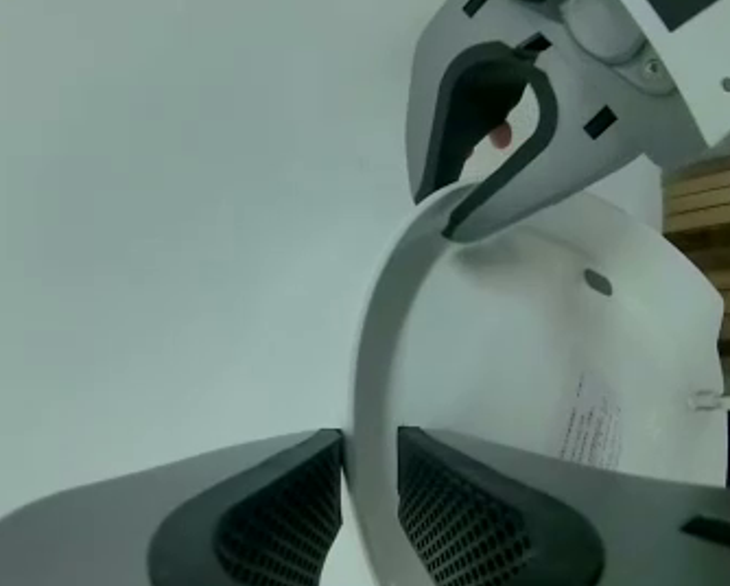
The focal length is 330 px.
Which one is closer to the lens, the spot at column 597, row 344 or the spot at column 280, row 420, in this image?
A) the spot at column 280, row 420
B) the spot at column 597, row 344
A)

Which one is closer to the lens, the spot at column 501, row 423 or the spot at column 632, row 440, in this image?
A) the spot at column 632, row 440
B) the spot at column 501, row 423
B)

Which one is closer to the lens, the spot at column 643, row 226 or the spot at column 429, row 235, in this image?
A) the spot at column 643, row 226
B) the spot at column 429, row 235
B)

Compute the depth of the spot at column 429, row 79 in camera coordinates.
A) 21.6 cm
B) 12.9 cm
B)

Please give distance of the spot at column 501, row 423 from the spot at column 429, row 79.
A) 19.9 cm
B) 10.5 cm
A)

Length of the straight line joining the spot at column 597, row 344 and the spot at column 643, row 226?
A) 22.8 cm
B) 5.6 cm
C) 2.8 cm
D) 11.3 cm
D)

